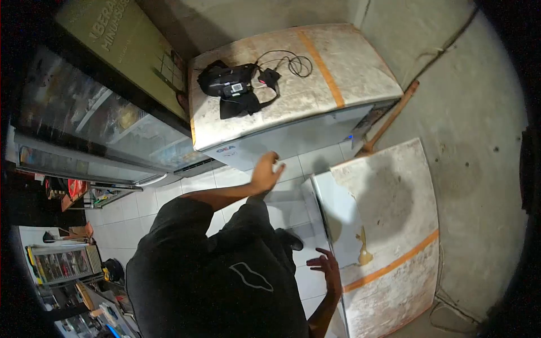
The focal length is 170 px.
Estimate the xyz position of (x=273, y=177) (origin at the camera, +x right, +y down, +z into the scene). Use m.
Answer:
(0.014, 0.023, 0.550)

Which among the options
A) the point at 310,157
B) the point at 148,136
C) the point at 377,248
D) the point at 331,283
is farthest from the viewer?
the point at 310,157

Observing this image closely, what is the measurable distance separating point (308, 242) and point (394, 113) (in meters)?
1.270

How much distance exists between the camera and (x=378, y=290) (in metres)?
0.547

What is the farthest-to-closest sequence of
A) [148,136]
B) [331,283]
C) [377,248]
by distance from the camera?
[148,136]
[377,248]
[331,283]

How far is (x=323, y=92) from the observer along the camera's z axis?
684 mm

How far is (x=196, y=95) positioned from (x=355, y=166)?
0.814 m

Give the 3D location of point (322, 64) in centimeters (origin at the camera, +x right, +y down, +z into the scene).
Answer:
(25.8, -51.9, 70.3)

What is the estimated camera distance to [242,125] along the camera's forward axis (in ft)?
2.354

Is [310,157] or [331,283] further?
[310,157]

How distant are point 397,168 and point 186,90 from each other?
111.5 centimetres

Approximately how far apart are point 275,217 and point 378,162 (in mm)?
1017

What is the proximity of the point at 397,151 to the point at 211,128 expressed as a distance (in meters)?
0.858

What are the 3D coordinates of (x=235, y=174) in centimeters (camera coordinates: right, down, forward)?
(-30.4, 4.4, 154.3)

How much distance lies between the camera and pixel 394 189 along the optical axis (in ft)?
1.985

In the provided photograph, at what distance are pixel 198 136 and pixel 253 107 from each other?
28.6 centimetres

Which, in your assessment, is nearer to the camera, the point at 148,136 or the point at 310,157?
the point at 148,136

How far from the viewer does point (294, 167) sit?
149.7 centimetres

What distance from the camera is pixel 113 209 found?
1.735 m

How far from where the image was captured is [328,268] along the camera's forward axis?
0.460m

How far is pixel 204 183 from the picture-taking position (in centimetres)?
151.9

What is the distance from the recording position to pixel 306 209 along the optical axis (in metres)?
1.473

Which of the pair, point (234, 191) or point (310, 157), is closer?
point (234, 191)
